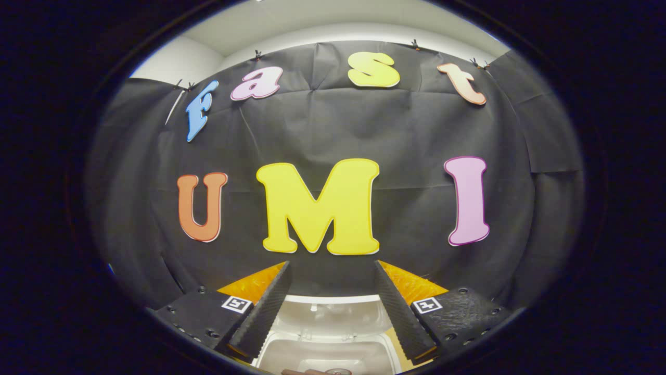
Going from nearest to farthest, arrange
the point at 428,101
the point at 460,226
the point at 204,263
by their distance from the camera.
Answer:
the point at 460,226 < the point at 428,101 < the point at 204,263

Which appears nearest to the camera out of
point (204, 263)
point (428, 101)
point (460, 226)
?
point (460, 226)

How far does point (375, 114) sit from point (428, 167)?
0.240 metres

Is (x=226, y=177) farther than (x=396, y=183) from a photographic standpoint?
Yes

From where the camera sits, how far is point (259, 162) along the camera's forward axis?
469mm

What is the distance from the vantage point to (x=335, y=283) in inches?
17.44

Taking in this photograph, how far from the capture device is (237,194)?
1.552 feet

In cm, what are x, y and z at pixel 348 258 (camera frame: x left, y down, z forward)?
(-3.7, 21.2, 44.2)

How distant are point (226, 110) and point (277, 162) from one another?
0.407 m

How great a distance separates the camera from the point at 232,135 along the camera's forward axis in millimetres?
488

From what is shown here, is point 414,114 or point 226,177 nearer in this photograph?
point 414,114

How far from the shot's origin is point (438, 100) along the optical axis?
404 millimetres

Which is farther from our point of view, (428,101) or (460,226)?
(428,101)

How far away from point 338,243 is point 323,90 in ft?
1.826

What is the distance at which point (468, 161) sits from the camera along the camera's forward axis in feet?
1.244

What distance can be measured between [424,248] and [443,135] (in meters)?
0.394

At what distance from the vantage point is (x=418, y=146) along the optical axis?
1.399 ft

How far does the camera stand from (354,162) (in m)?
0.441

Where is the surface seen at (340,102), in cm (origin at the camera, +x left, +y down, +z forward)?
(-1.7, -33.0, 45.8)

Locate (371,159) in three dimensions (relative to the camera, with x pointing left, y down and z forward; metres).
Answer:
(-0.098, -0.106, 0.440)

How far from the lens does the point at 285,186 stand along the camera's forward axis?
1.493 ft

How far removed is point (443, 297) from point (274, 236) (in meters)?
0.472

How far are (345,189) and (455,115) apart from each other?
48.4 cm
